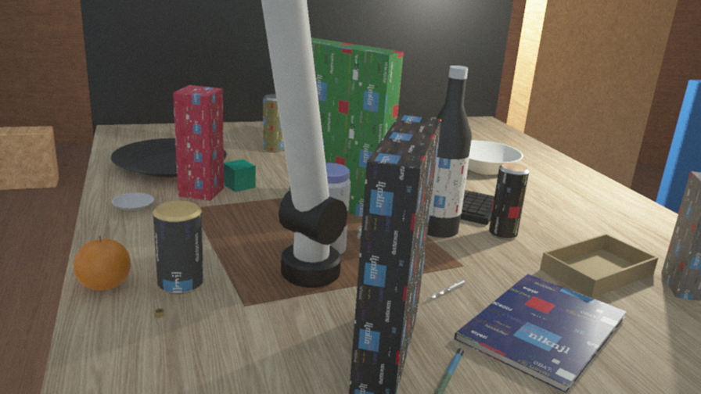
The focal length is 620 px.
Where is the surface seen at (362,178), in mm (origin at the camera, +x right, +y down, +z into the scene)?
(23, -34, 1151)

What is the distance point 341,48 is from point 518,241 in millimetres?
473

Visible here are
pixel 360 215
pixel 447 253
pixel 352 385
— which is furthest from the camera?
pixel 360 215

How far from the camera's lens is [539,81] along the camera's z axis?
2212mm

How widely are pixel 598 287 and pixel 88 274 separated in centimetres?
75.1

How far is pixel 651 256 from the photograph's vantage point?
3.392ft

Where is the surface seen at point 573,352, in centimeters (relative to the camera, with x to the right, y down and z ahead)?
(28.9, 20.2, 79.9)

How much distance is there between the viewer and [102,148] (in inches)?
57.34

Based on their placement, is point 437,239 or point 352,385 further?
point 437,239

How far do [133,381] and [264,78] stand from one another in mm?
1135

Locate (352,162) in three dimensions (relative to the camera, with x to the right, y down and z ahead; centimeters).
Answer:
(0.4, -6.5, 115.2)

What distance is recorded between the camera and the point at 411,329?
31.97 inches

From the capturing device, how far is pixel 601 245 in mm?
1104

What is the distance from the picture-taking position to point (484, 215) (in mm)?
1184

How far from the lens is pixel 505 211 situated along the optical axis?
3.622 feet

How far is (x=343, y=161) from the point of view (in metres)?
1.16

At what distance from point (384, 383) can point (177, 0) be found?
1.22 meters

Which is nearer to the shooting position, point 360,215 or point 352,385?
point 352,385

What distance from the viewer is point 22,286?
245.7cm

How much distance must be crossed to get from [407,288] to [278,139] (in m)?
0.91

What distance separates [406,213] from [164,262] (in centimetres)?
41.4

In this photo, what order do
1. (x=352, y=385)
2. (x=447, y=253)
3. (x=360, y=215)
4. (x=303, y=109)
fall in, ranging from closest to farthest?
(x=352, y=385) < (x=303, y=109) < (x=447, y=253) < (x=360, y=215)
